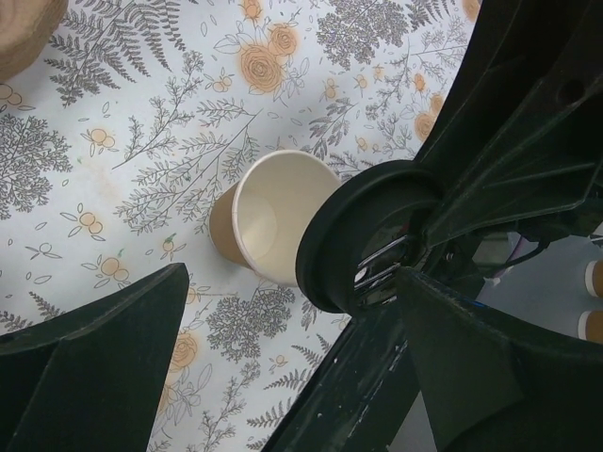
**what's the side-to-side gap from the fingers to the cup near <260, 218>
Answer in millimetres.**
left 29 mm

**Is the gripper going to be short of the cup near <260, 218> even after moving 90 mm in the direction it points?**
yes

